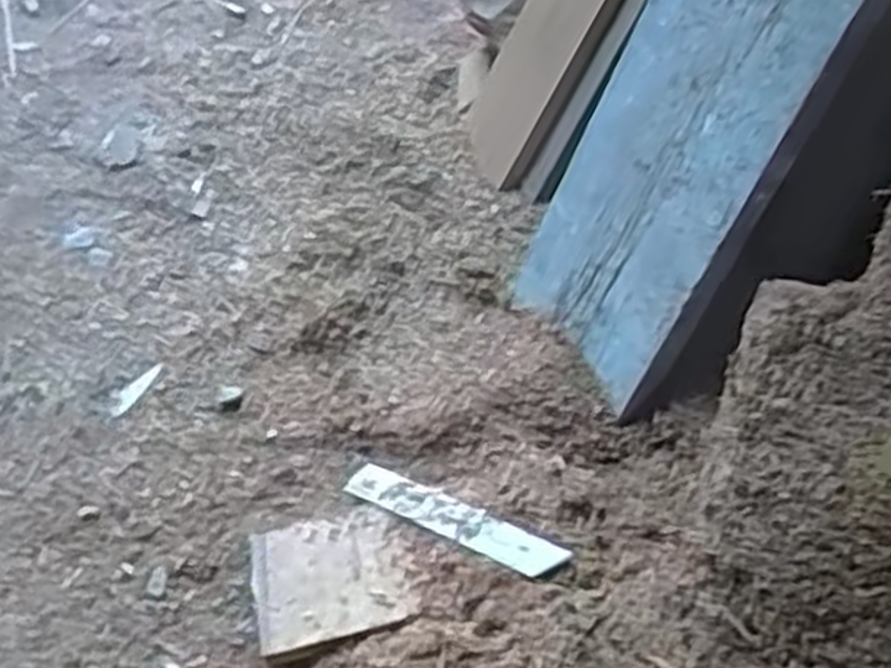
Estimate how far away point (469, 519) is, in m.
1.118
